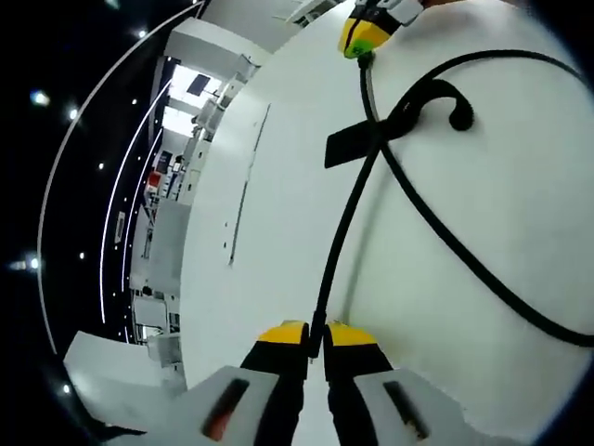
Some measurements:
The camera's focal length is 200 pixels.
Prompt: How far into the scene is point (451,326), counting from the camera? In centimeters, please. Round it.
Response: around 7 cm

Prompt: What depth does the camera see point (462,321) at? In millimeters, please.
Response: around 67 mm

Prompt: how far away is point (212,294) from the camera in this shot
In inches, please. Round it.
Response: around 13 in

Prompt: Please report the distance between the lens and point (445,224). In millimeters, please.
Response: around 85 mm

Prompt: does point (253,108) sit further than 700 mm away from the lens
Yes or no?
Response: no

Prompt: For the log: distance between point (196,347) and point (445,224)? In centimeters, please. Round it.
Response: around 61 cm

